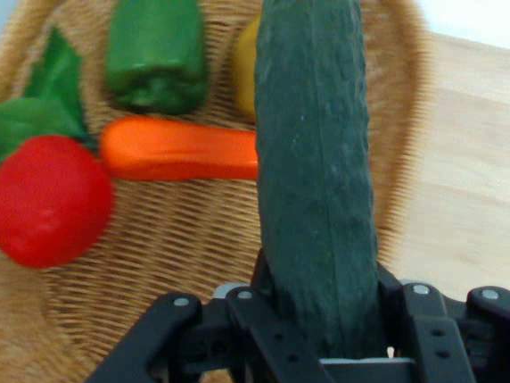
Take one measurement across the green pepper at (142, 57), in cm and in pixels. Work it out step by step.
Physical size ≈ 6.4 cm
Edges: (106, 57), (205, 57)
Size in pixels = 205 − 106 = 99 px
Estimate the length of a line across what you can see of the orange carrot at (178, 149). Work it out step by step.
Physical size ≈ 4.0 cm
Edges: (178, 121), (178, 180)
Size in pixels = 180 − 121 = 59 px
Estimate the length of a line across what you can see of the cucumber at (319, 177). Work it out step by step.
Physical size ≈ 3.3 cm
Edges: (257, 182), (369, 174)
Size in pixels = √((369 − 257)² + (182 − 174)²) = 112 px
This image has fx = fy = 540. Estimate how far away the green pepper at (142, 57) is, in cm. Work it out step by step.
Distance = focal length × physical size ÷ size in pixels = 540 × 6.4 ÷ 99 = 34.9 cm
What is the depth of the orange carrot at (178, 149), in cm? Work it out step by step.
Distance = focal length × physical size ÷ size in pixels = 540 × 4.0 ÷ 59 = 36.6 cm
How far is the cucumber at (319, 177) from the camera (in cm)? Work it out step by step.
Distance = focal length × physical size ÷ size in pixels = 540 × 3.3 ÷ 112 = 15.9 cm
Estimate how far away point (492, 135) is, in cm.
38.0
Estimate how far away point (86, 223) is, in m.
0.326
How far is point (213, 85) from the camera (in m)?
0.395
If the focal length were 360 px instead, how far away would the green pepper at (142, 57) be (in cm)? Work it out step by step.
Distance = focal length × physical size ÷ size in pixels = 360 × 6.4 ÷ 99 = 23.3 cm
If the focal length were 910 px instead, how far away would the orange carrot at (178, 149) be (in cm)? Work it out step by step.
Distance = focal length × physical size ÷ size in pixels = 910 × 4.0 ÷ 59 = 61.7 cm
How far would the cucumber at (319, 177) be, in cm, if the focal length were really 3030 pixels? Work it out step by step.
Distance = focal length × physical size ÷ size in pixels = 3030 × 3.3 ÷ 112 = 89.3 cm
